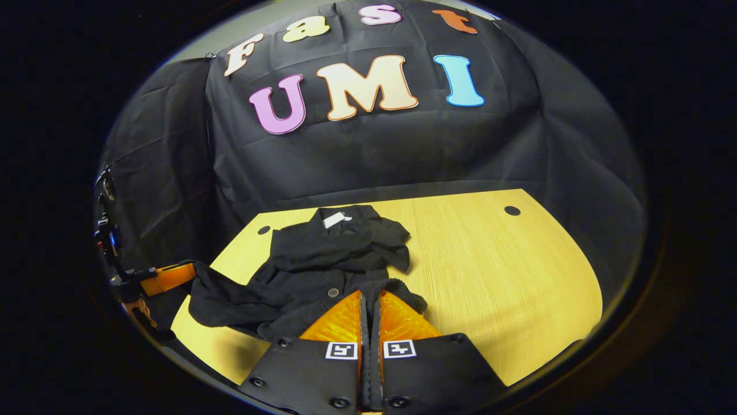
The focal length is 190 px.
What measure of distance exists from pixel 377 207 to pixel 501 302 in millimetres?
465

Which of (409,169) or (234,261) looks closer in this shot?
(234,261)

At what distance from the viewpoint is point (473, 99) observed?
50.3 centimetres

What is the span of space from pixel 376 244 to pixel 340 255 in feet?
0.241

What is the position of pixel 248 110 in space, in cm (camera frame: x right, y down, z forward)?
(-55.8, -63.0, 62.0)

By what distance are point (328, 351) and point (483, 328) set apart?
270 mm

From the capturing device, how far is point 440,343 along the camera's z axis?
0.065m

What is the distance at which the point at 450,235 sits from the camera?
1.356ft

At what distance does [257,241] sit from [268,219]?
0.525 ft

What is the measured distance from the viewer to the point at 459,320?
0.234m

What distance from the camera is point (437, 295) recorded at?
11.34 inches

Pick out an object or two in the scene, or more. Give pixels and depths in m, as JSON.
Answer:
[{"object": "garment", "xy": [329, 254], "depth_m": 0.367}, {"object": "table", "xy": [507, 276], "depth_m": 0.271}]

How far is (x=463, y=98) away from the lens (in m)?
0.511

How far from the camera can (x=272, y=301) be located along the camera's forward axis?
0.959 feet

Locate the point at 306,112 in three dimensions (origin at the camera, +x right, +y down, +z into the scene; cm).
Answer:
(-24.2, -53.6, 63.2)

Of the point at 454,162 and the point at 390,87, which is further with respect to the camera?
the point at 454,162

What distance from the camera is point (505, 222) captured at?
40.1 cm

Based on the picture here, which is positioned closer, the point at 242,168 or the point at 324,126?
the point at 324,126
